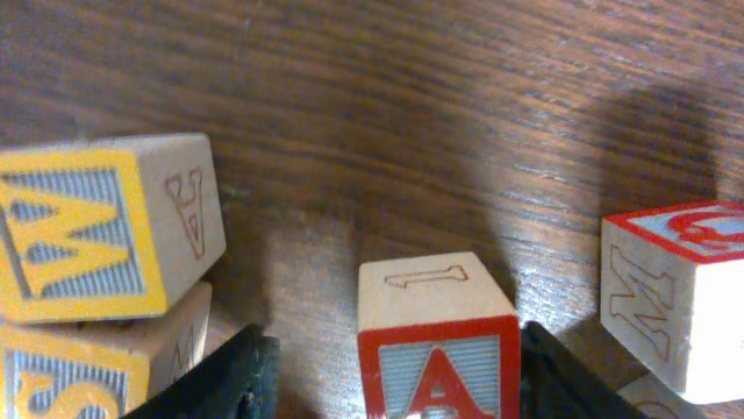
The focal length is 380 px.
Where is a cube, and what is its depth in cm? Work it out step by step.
Pixel: (437, 336)
Endpoints: (358, 335), (519, 335)
Span in the image = 519 - 358 = 161 px
Real span: about 2.9 cm
Depth = focal length * real span / span in the image = 380 * 2.9 / 161 = 6.8 cm
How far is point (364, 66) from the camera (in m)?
0.085
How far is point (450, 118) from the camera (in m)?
0.088
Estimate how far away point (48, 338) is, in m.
0.068
